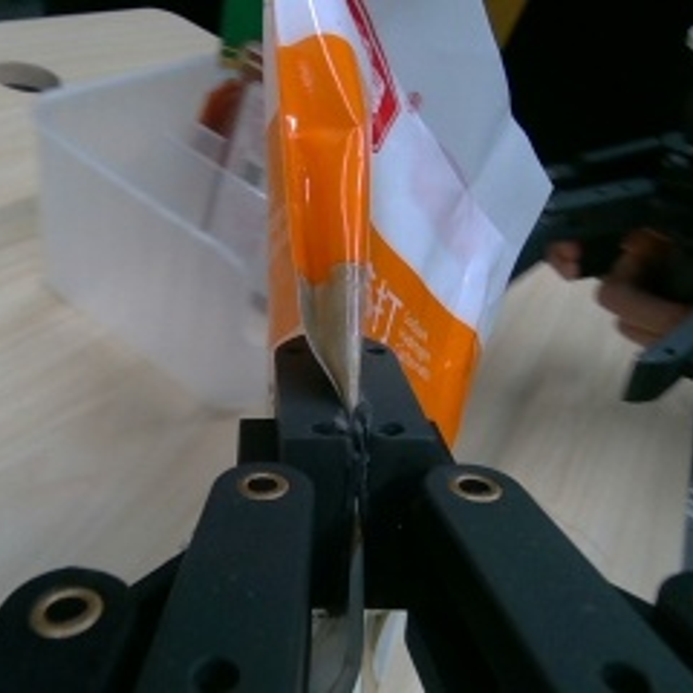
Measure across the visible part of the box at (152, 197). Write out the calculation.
Actual size ≈ 14.6 cm
Endpoints: (145, 74), (162, 368)
Size in the image = √((162 - 145)² + (368 - 74)²) = 294 px
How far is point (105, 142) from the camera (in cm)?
30.1
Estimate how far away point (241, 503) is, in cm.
6.9
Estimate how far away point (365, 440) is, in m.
0.083
